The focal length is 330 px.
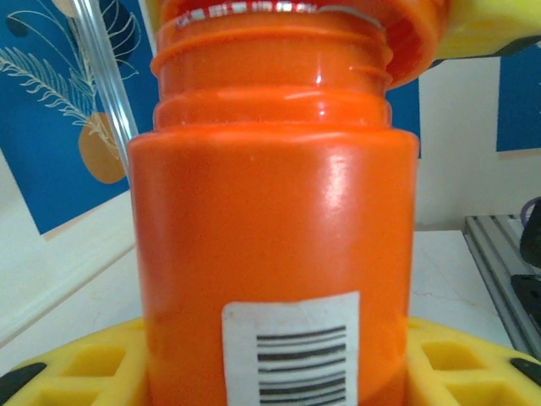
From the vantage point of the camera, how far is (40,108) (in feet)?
2.032

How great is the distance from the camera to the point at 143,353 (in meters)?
0.067

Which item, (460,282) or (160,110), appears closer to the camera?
(160,110)

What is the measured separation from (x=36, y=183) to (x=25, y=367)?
0.669 m

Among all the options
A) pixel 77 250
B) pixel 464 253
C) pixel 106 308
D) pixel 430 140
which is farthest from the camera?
pixel 77 250

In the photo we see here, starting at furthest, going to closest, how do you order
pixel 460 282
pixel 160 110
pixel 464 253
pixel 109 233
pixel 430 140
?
pixel 109 233 > pixel 430 140 > pixel 464 253 > pixel 460 282 > pixel 160 110

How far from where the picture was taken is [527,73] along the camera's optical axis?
0.530m

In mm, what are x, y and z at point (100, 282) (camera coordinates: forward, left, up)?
(662, 343, -159)

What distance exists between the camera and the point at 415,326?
74 millimetres

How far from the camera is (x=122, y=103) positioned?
2.538 feet

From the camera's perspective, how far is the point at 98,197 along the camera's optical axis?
732 millimetres

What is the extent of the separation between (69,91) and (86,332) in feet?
1.573

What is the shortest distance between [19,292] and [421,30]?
2.319ft

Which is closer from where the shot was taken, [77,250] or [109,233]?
[77,250]

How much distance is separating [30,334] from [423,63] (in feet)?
2.215

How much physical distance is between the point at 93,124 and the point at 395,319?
31.98 inches

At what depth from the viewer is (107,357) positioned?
6.8 centimetres

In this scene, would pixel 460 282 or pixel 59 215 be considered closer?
pixel 460 282

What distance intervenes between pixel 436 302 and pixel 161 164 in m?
0.470

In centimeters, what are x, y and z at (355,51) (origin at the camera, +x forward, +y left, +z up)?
(5.6, -1.4, 2.6)

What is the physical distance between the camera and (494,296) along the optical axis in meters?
0.428

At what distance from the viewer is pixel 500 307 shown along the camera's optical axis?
40.8 centimetres

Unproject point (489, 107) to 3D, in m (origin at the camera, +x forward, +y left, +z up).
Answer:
(0.564, -0.374, 0.162)
